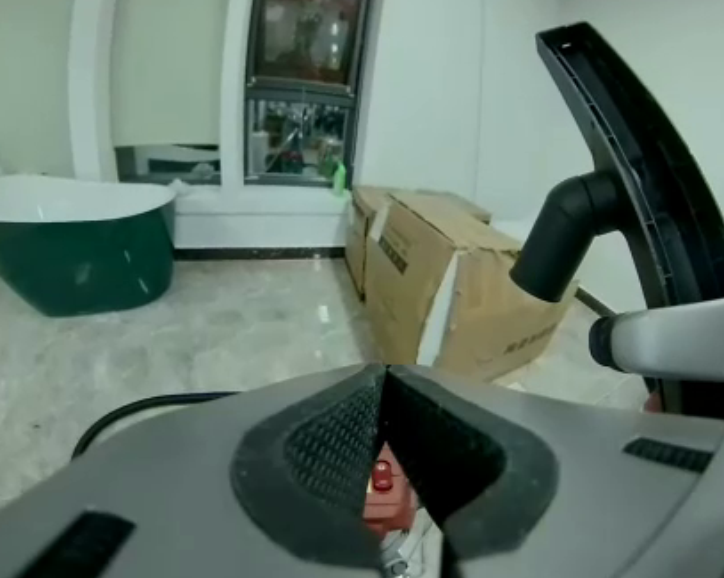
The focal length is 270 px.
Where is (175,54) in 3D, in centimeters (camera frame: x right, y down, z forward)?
(-113.9, -128.1, 101.9)

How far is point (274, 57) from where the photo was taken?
4.147 feet

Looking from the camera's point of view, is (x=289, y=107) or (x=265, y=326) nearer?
(x=265, y=326)

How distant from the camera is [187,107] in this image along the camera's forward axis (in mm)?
1228

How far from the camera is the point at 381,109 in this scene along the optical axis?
1348 millimetres

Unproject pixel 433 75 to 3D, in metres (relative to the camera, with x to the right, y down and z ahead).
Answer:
(0.427, -1.294, 1.276)

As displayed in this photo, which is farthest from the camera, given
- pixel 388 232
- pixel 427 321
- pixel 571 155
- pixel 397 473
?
pixel 571 155

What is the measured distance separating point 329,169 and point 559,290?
1.893 m

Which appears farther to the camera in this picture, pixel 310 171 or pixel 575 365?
pixel 310 171

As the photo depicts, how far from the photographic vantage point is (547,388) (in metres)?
1.088

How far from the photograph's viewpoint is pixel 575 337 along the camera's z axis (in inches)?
54.43

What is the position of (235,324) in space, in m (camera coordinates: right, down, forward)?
(-0.605, 0.185, 1.266)

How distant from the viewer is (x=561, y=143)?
5.090 feet

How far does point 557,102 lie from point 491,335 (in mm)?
2008

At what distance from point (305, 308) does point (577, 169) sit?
2.117 m

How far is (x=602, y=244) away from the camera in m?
1.451

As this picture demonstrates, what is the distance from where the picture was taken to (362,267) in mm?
1387

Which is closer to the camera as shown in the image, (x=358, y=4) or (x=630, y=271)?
(x=358, y=4)

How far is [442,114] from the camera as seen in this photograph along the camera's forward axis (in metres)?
1.434

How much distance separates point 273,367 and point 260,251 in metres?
0.882

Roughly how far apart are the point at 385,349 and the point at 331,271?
75.3 cm

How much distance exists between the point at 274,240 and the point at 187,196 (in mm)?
605

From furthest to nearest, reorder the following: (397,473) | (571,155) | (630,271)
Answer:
(571,155), (630,271), (397,473)
